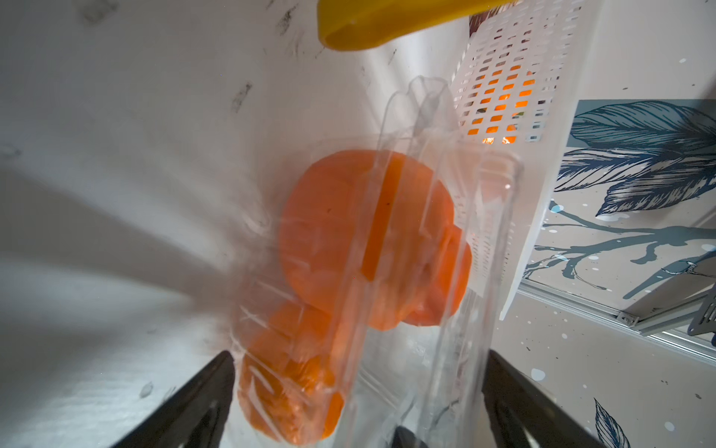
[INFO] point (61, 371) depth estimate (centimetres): 7.4
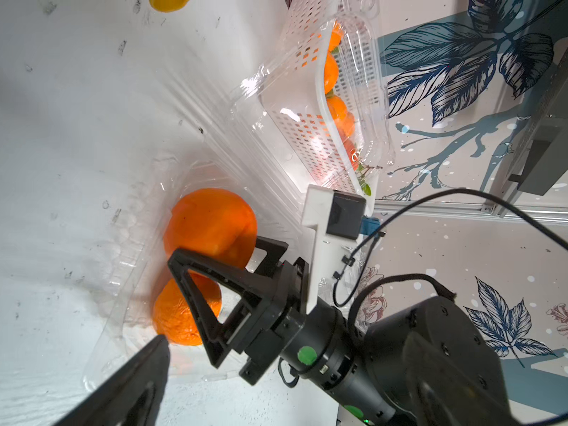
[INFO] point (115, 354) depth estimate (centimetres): 18.8
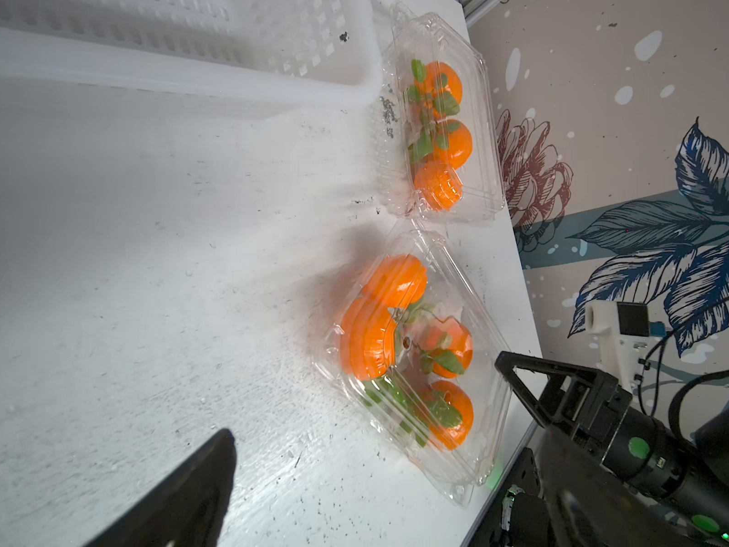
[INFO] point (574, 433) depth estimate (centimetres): 23.2
